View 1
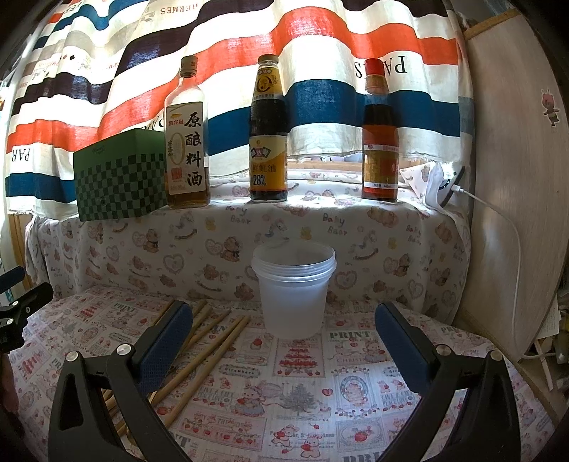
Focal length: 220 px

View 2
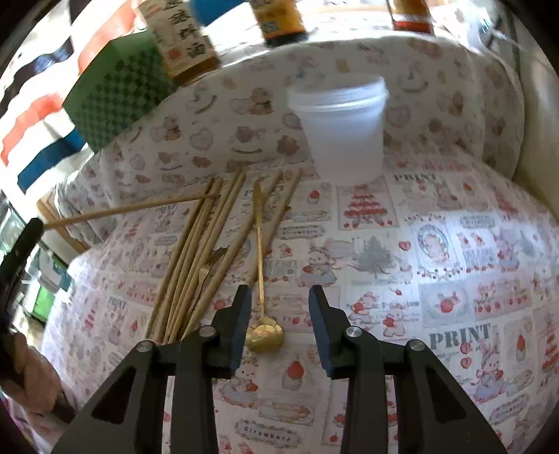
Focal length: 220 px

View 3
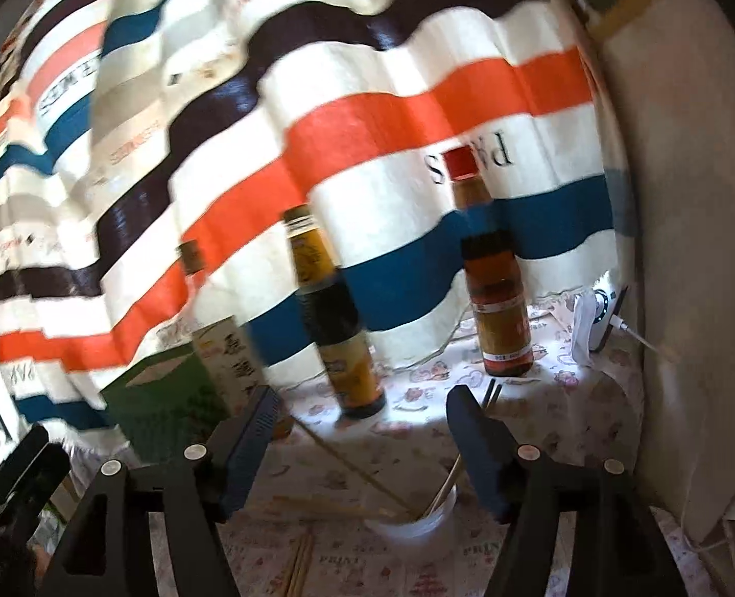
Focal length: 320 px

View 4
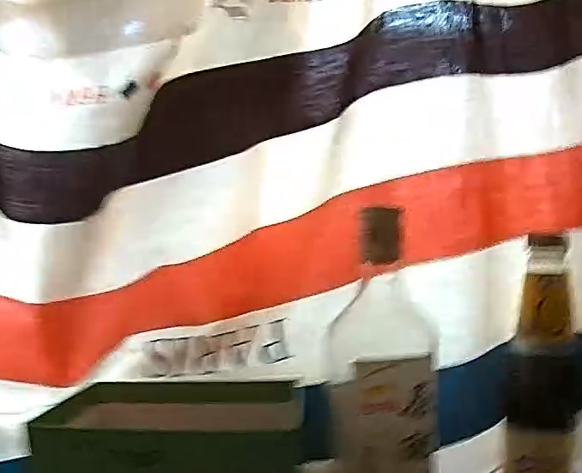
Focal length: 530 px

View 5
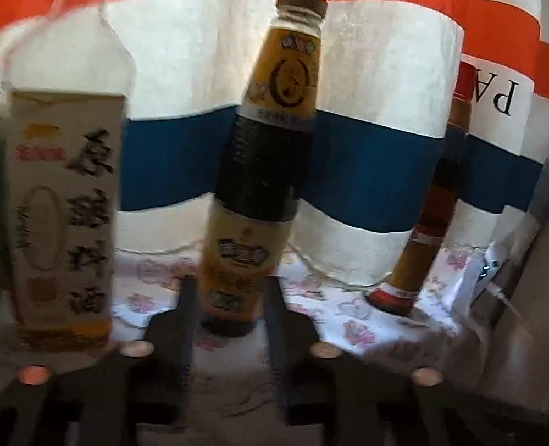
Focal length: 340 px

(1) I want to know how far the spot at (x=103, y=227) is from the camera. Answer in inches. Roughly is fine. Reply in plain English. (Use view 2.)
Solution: 17in.
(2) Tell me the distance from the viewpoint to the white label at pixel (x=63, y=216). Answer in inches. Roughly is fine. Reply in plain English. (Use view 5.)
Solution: Somewhere near 6in.
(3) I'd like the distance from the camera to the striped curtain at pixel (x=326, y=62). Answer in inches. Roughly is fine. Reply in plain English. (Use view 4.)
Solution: Maybe 15in.
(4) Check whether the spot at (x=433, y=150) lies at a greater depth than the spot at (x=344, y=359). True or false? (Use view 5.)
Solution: true
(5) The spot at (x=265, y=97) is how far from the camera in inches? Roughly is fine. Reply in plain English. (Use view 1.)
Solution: 11in.
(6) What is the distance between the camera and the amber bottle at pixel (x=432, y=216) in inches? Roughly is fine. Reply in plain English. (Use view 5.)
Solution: 12in, roughly.
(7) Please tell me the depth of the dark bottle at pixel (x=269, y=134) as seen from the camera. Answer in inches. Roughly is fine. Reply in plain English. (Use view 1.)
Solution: Close to 11in.
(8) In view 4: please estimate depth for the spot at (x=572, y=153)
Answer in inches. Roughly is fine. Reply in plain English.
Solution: Depth: 14in.
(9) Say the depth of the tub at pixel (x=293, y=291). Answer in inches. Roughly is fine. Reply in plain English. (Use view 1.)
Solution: About 9in from the camera.
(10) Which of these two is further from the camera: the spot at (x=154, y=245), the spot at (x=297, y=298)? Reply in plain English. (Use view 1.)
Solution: The spot at (x=154, y=245) is more distant.
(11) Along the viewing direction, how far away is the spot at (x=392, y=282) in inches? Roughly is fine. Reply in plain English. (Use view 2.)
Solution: Maybe 5in.
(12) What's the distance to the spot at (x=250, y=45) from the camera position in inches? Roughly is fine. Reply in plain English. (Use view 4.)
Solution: 14in, roughly.
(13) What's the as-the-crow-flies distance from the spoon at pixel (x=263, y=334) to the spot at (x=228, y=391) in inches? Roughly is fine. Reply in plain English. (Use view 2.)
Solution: approx 2in
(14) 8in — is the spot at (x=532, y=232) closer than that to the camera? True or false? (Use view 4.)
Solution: false
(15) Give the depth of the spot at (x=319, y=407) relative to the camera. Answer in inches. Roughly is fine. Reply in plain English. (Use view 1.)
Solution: It's 6in away.
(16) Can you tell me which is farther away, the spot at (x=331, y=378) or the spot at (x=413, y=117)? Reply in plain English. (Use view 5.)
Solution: I'd go with the spot at (x=413, y=117).
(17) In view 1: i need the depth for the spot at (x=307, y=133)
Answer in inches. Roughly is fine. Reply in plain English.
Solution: It's about 10in away.
